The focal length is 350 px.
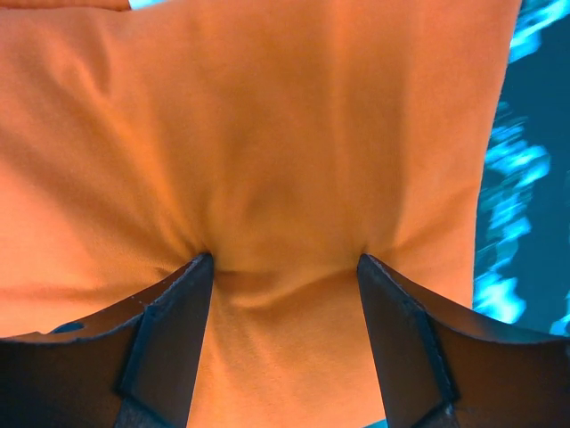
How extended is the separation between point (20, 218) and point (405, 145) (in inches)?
6.09

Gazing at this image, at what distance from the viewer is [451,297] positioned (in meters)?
0.174

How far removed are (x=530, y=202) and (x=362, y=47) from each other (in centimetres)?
11.4

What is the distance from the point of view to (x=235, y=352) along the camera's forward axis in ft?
0.528

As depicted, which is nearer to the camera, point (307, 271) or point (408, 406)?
point (408, 406)

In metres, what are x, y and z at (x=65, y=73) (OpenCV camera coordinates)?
(-0.077, -0.050, 0.119)

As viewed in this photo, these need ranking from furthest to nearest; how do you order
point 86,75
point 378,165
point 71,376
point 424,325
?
1. point 378,165
2. point 86,75
3. point 424,325
4. point 71,376

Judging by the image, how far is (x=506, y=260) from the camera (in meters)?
0.179

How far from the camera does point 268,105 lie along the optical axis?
0.135 meters

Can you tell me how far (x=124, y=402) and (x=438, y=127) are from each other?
0.144 meters

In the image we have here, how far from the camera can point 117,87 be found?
4.87 inches

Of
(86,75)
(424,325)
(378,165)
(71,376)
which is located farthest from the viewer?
(378,165)

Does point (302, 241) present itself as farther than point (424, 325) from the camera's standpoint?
Yes

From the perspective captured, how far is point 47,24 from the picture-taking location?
11.5 centimetres

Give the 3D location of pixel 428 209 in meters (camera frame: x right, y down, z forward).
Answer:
(0.063, -0.004, 0.155)

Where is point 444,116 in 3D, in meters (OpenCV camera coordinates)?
(0.066, -0.043, 0.146)

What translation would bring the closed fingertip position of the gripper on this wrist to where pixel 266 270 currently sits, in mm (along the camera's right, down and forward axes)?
(-8, 4, 4)

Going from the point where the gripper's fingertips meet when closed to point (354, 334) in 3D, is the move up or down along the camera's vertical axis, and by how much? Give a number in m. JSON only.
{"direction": "down", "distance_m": 0.037}

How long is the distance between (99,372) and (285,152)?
0.330ft

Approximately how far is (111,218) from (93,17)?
2.79 inches

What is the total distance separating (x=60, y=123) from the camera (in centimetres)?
12.5

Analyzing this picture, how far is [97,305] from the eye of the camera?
0.146m

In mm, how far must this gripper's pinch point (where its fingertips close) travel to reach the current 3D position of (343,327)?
46

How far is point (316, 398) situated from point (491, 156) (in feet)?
0.469

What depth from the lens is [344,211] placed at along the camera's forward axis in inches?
5.89

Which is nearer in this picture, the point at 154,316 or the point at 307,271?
the point at 154,316

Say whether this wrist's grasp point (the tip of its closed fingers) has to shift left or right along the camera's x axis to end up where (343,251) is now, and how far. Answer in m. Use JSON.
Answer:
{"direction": "right", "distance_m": 0.026}
